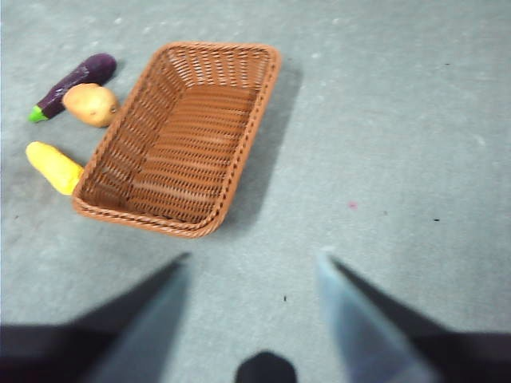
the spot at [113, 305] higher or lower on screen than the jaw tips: lower
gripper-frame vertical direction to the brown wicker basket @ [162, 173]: down
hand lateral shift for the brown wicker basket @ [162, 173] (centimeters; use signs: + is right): -13.0
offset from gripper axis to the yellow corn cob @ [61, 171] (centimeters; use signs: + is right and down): -26.2, 7.6
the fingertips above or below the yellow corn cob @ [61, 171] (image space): below
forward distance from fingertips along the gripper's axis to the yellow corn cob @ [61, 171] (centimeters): 33.7
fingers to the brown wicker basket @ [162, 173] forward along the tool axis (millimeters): 336
